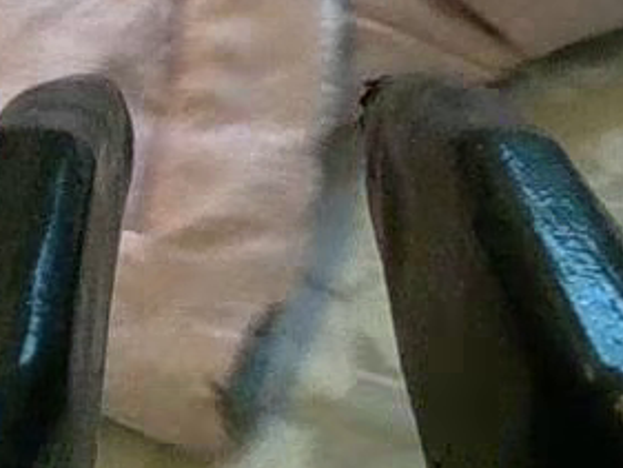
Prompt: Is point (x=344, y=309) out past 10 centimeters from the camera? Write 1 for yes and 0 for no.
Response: 1

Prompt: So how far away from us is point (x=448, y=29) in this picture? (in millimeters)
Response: 304

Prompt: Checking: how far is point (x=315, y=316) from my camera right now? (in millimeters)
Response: 283

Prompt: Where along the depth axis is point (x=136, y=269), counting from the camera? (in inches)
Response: 9.6

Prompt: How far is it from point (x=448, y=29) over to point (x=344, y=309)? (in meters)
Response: 0.102

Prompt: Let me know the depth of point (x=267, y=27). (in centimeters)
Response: 27.4

